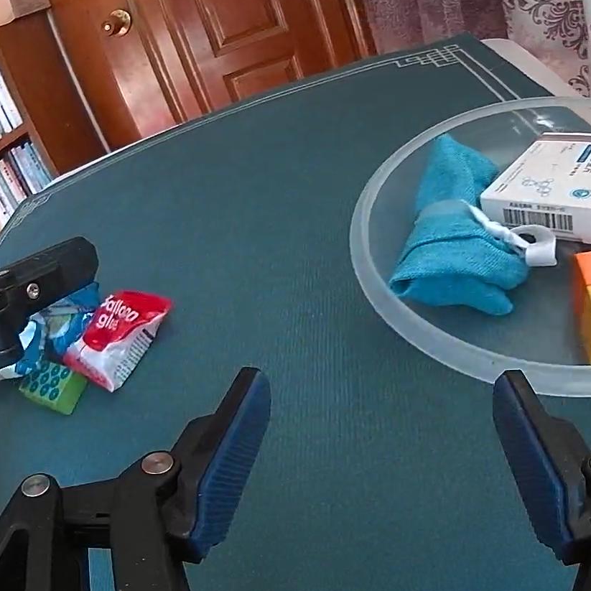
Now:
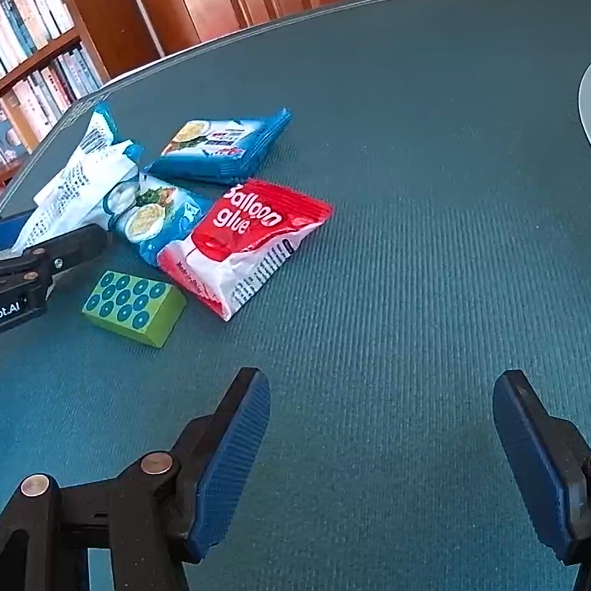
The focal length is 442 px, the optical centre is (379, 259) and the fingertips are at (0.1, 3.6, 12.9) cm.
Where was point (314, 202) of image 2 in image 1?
[162, 299]
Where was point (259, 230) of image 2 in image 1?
[123, 325]
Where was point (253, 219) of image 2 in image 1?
[120, 318]
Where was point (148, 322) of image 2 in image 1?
[59, 395]
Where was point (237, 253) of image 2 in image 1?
[111, 343]
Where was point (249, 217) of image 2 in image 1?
[118, 317]
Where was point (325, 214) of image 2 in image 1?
[168, 307]
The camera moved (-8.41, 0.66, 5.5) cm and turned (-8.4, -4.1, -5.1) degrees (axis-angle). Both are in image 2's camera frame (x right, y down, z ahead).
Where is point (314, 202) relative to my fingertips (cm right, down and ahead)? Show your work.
Same point in image 1: (162, 299)
Lens distortion: too large to triangulate
Estimated depth ~ 19.9 cm
Right of the camera = (x - centre x) * depth / focal length = (314 - 379) * 19.9 / 442 = -2.9 cm
Down from the camera = (y - centre y) * depth / focal length = (202 - 259) * 19.9 / 442 = -2.6 cm
From the fingertips = (right, down, depth) - fingertips = (-2.9, -2.6, 19.9) - (0.1, 3.6, 12.9) = (-3.0, -6.2, 7.0) cm
Between the fingers? no
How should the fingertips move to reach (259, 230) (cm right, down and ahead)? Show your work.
Same point in image 1: (123, 325)
Lens distortion: too large to triangulate
Estimated depth ~ 18.7 cm
Right of the camera = (x - centre x) * depth / focal length = (259 - 379) * 18.7 / 442 = -5.1 cm
Down from the camera = (y - centre y) * depth / focal length = (230 - 259) * 18.7 / 442 = -1.2 cm
From the fingertips = (right, down, depth) - fingertips = (-5.1, -1.2, 18.7) - (0.1, 3.6, 12.9) = (-5.2, -4.8, 5.8) cm
Between the fingers? no
